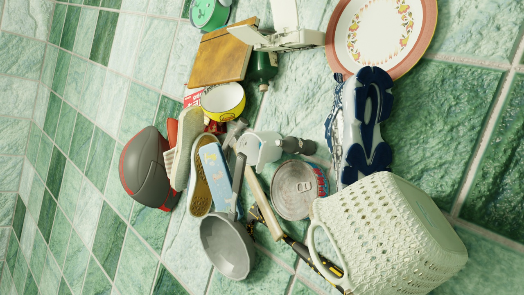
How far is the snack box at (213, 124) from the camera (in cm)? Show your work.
Edge pixels: (190, 94), (218, 135)
Real size across the line of sight ≈ 14.2 cm
Size in the image = sqrt((218 - 190)^2 + (135 - 94)^2) = 50 px
Focal length ≈ 380 px
Depth = focal length * real size / size in the image = 380 * 14.2 / 50 = 107.9 cm
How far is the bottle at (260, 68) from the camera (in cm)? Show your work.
Edge pixels: (262, 51), (262, 92)
Real size across the line of sight ≈ 9.9 cm
Size in the image = 92 - 51 = 41 px
Depth = focal length * real size / size in the image = 380 * 9.9 / 41 = 91.8 cm
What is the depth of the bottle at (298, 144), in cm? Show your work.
Edge pixels: (275, 141), (316, 149)
Real size across the line of sight ≈ 8.8 cm
Size in the image = sqrt((316 - 275)^2 + (149 - 141)^2) = 42 px
Depth = focal length * real size / size in the image = 380 * 8.8 / 42 = 79.6 cm
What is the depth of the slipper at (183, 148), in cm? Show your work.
Edge pixels: (198, 106), (172, 188)
Real size across the line of sight ≈ 23.7 cm
Size in the image = sqrt((198 - 172)^2 + (188 - 106)^2) = 86 px
Depth = focal length * real size / size in the image = 380 * 23.7 / 86 = 104.7 cm
